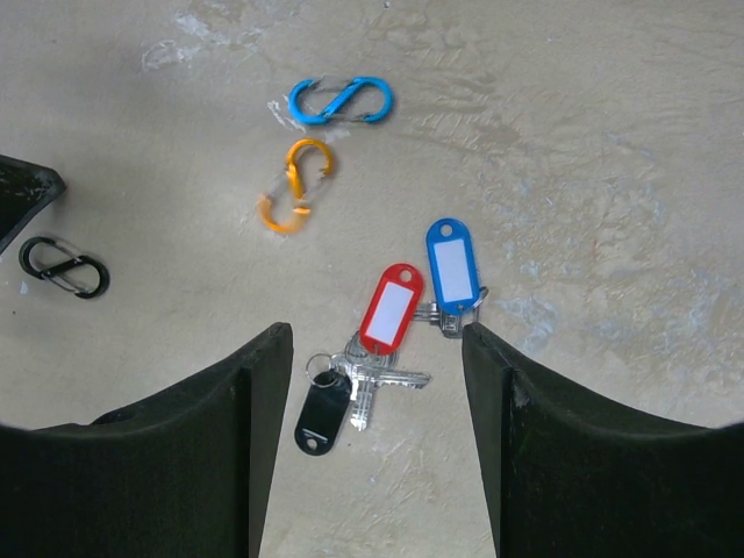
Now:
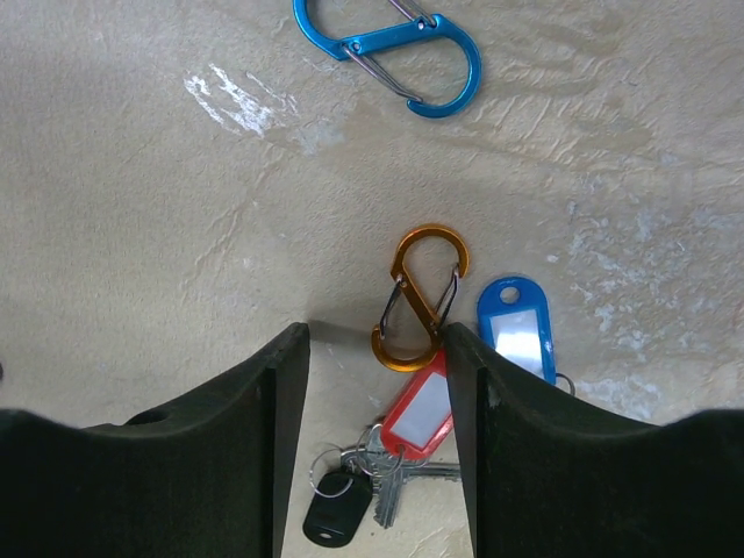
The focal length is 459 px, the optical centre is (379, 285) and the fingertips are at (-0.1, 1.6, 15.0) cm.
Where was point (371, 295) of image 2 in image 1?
[359, 230]
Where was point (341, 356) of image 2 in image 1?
[337, 275]
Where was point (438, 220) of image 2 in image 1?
[401, 182]
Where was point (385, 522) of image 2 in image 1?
[360, 425]
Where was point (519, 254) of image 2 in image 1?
[450, 204]
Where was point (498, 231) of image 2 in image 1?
[437, 189]
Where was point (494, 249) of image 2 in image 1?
[435, 200]
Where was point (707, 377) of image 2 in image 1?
[585, 298]
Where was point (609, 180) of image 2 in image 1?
[499, 159]
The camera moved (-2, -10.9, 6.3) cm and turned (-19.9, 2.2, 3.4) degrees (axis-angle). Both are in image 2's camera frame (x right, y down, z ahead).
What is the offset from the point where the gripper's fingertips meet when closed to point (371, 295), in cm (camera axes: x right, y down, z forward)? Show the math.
In image 1: (359, 230)
Lens distortion: small
With the camera's turn undone = (359, 230) rotated by (19.9, -2.2, -3.4) degrees = (329, 56)
Shift in y = 56 - 295 = -239 px
Pixels from centre = 56 - 285 = -229 px
Depth = (focal length * move down - pixels from centre * move ahead) / shift = (459 * (-10.9) - (-229) * 6.3) / (-239) = (-5003.1 - (-1442.7)) / (-239) = -3560.4 / (-239) = 14.9 cm
Right of the camera = (x - centre x) * depth / focal length = (371 - 379) * 14.9 / 459 = -0.3 cm
Down from the camera = (y - centre y) * depth / focal length = (295 - 285) * 14.9 / 459 = 0.3 cm
Offset = (right, down, depth) - fingertips = (-0.3, 0.3, 14.9) - (-0.1, 1.6, 15.0) = (-0.2, -1.3, -0.1) cm
Would the fingertips close on that exact spot? maybe
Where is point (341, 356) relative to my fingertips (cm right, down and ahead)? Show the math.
In image 1: (337, 275)
Lens distortion: small
With the camera's turn undone = (337, 275) rotated by (19.9, -2.2, -3.4) degrees = (310, 110)
Shift in y = 110 - 356 = -246 px
Pixels from centre = 110 - 285 = -175 px
Depth = (focal length * move down - pixels from centre * move ahead) / shift = (459 * (-10.9) - (-175) * 6.3) / (-246) = (-5003.1 - (-1102.5)) / (-246) = -3900.6 / (-246) = 15.9 cm
Right of the camera = (x - centre x) * depth / focal length = (341 - 379) * 15.9 / 459 = -1.3 cm
Down from the camera = (y - centre y) * depth / focal length = (356 - 285) * 15.9 / 459 = 2.5 cm
Offset = (right, down, depth) - fingertips = (-1.3, 2.5, 15.9) - (-0.1, 1.6, 15.0) = (-1.2, 0.9, 0.9) cm
Would the fingertips close on that exact spot? maybe
